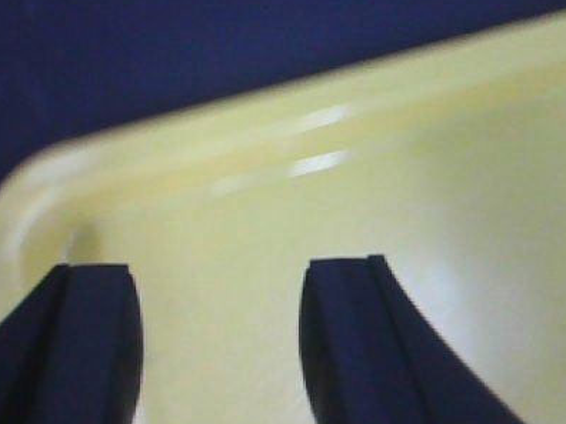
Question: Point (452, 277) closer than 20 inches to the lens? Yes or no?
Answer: Yes

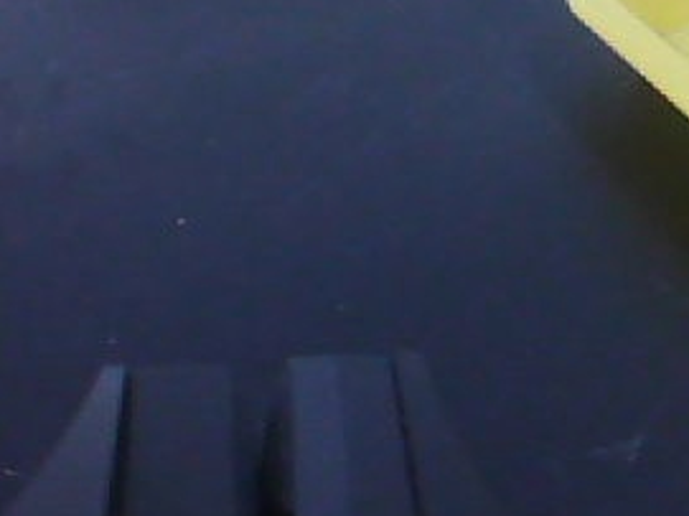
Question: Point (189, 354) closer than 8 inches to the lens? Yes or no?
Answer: No

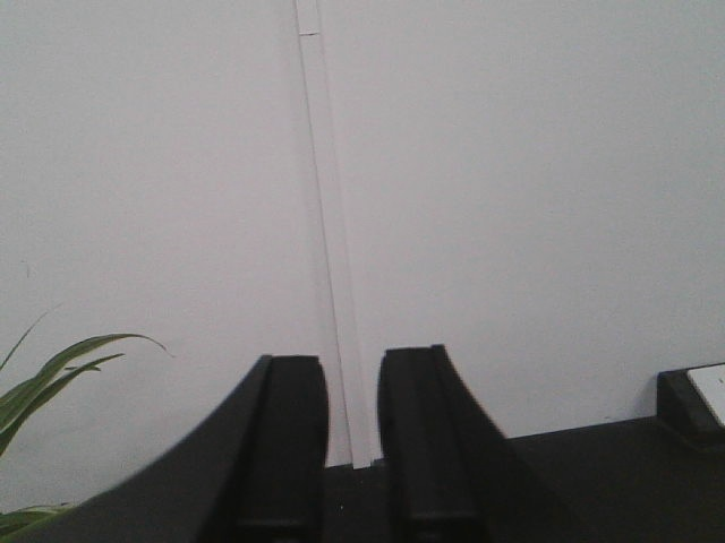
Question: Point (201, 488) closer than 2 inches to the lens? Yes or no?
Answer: No

